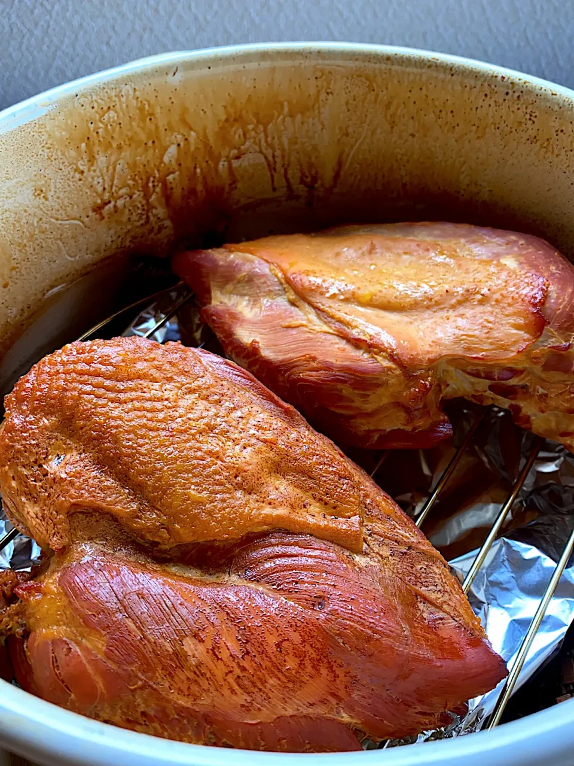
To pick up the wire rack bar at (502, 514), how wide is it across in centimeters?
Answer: about 0.3 cm
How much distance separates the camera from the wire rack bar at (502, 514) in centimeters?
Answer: about 44.7 cm
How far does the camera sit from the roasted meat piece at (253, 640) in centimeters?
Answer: about 35.3 cm
